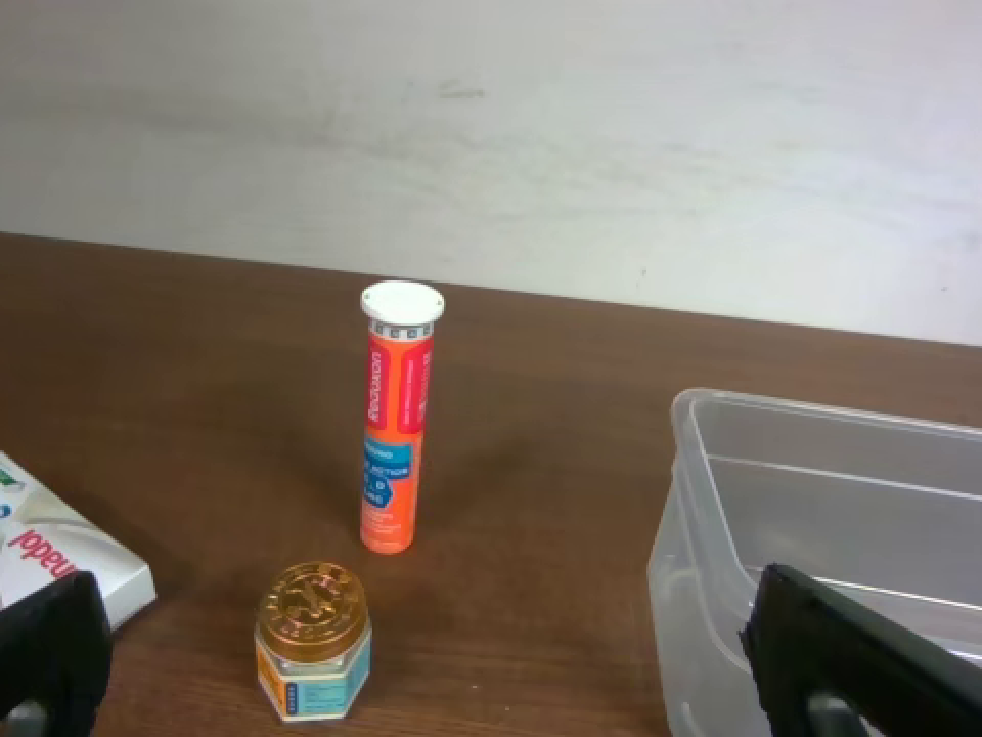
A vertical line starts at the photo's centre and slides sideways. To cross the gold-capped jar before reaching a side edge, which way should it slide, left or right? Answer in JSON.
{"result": "left"}
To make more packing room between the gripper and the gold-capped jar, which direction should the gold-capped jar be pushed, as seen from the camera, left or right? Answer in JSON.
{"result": "left"}
